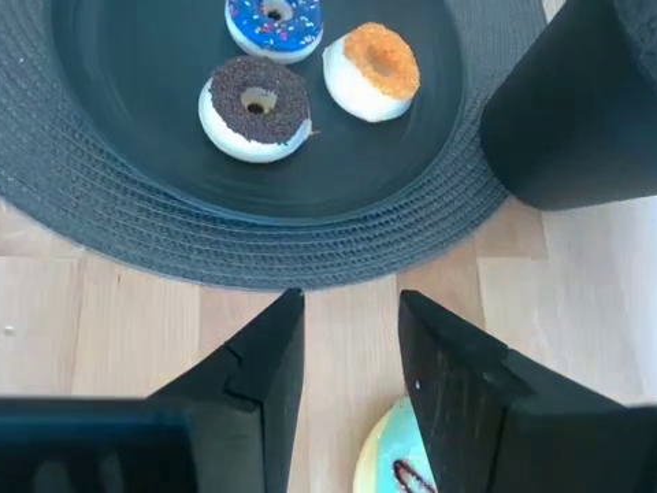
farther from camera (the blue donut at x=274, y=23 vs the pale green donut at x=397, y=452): the blue donut
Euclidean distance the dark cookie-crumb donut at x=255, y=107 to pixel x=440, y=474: 16.5 centimetres
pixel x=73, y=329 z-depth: 17.2 centimetres
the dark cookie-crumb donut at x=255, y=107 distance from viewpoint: 19.8 centimetres
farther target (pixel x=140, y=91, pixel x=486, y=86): pixel x=486, y=86
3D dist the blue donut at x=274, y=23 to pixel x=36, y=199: 13.5 centimetres
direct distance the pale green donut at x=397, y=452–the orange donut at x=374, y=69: 17.1 centimetres
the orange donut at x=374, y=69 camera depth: 21.6 centimetres
